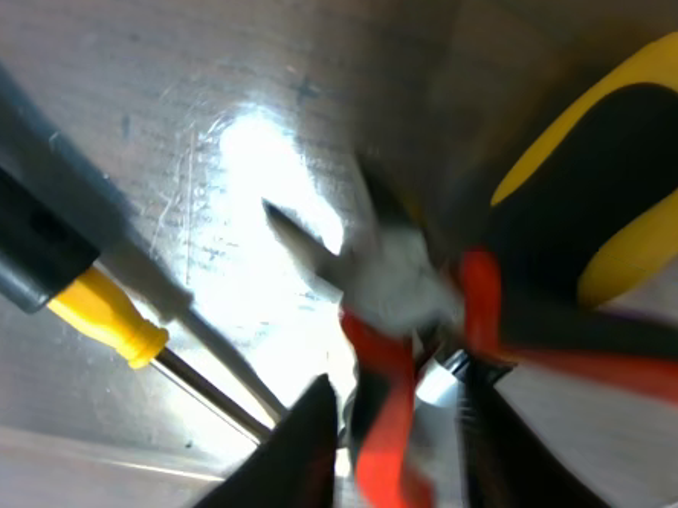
Tell me the distance between the camera and the silver shaft near (x=180, y=372). In centimeters, please. No need to be exact. Spell it out. Answer: twelve centimetres
Is the silver shaft near (x=180, y=372) sitting left or right of the fingertips? Answer: left
